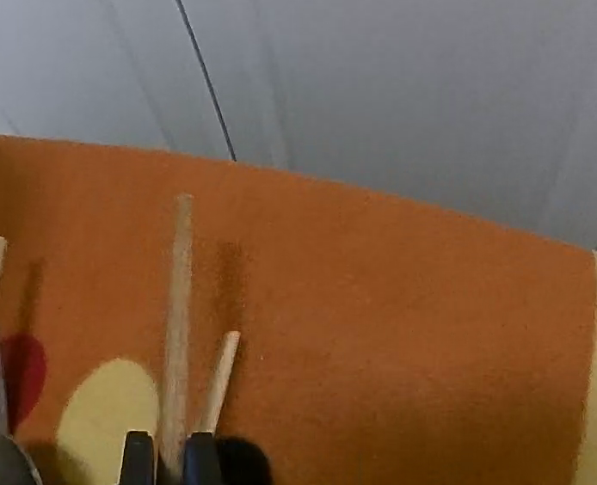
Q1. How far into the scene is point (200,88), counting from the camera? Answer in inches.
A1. 21.8 in

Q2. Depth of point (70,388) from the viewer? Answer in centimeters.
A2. 14.6 cm

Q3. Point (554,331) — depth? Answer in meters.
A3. 0.142 m

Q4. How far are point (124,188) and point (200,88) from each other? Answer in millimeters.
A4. 397 mm

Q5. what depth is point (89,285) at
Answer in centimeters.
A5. 16.6 cm

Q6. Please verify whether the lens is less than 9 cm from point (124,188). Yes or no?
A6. no

